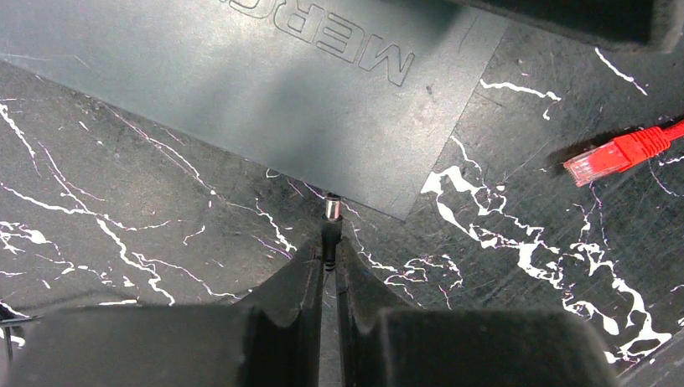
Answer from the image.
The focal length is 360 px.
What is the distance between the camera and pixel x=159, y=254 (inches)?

6.3 in.

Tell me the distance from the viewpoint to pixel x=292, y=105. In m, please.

0.121 m.

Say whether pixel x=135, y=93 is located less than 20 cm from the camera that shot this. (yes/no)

Yes.

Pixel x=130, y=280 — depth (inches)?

6.4 in.

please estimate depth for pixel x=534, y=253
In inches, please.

7.0 in.

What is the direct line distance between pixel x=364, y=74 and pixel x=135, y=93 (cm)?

7.5 cm.

